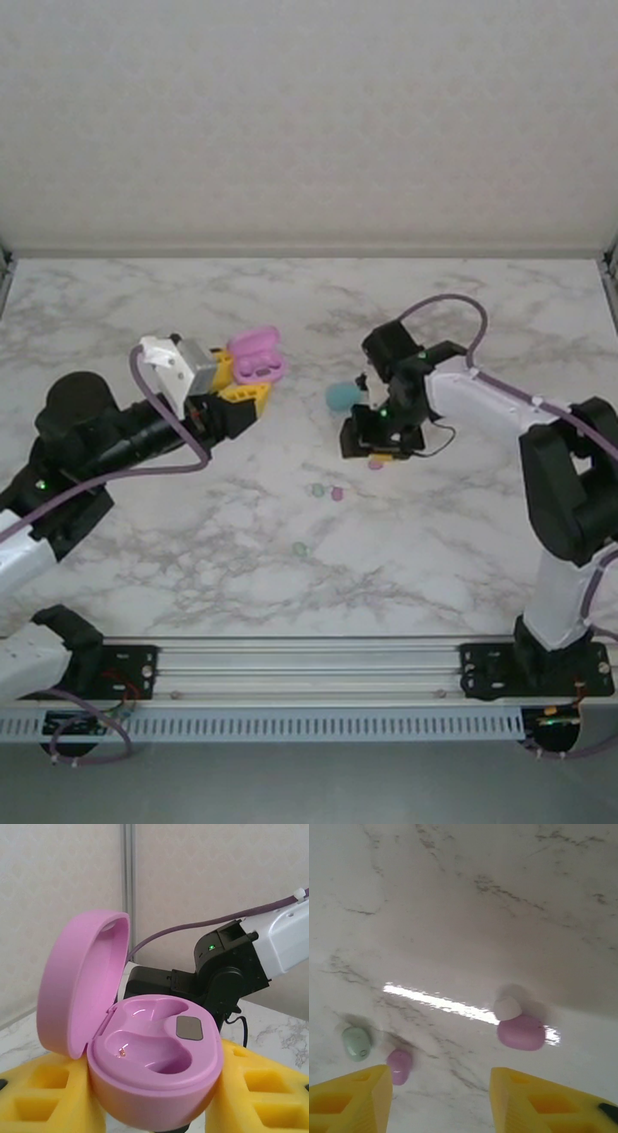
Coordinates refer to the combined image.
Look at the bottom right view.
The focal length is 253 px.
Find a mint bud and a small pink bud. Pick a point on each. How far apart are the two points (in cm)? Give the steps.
Mint bud: pixel (356, 1043), depth: about 15.1 cm
Small pink bud: pixel (399, 1065), depth: about 14.5 cm
Difference across the image: about 2.9 cm
Depth difference = 15.1 - 14.5 = 0.6 cm
Distance = sqrt(difference across the image^2 + depth difference^2) = sqrt(2.9^2 + 0.6^2) = 3.0 cm
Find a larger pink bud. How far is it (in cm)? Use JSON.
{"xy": [521, 1031], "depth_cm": 10.8}
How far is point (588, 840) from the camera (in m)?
0.087
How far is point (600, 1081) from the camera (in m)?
0.117
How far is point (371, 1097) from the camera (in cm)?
6.9
